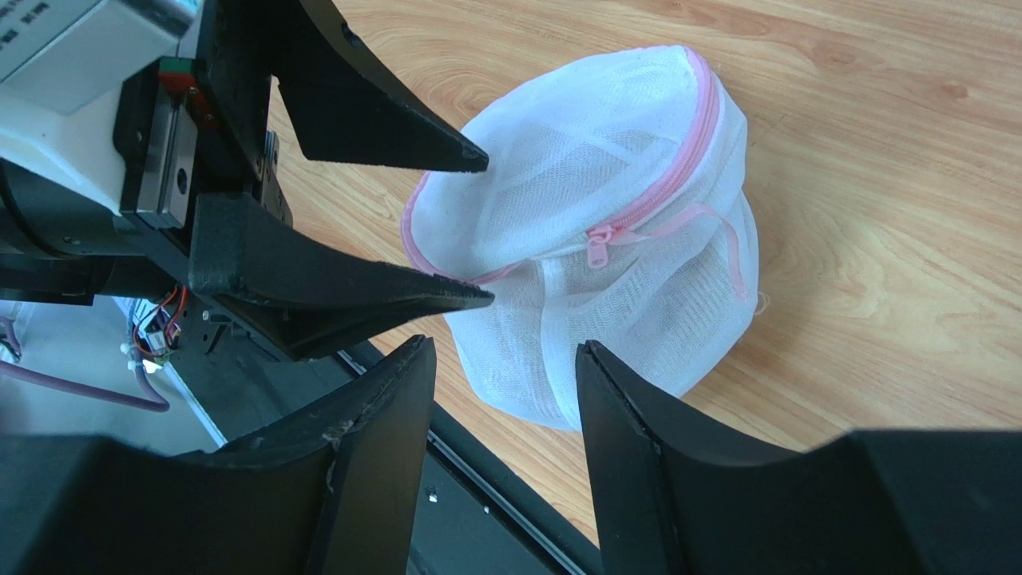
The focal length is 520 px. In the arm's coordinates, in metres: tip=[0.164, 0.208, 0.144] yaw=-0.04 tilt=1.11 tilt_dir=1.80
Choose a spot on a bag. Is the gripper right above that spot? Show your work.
Bag: at (612, 228)
Spot straight below the gripper: (630, 355)
Error right in the picture ≈ 0.019 m (as if seen from straight overhead; perspective puts the point's pixel left of the landing spot)
Error up in the picture ≈ 0.044 m
Picture right, in the arm's axes = (cos(yaw), sin(yaw)) = (cos(-0.04), sin(-0.04)) = (0.999, -0.040)
Picture up, in the arm's axes = (-sin(yaw), cos(yaw)) = (0.040, 0.999)
Move = error right × picture right + error up × picture up = 0.019 × (0.999, -0.040) + 0.044 × (0.040, 0.999) = (0.021, 0.043) m
New position = tip + move = (0.164, 0.208) + (0.021, 0.043) = (0.185, 0.251) m
Distance to move = √(0.021² + 0.043²) = 0.048 m
Lined up (within 0.02 m)? 0.048 ≥ 0.02, so no
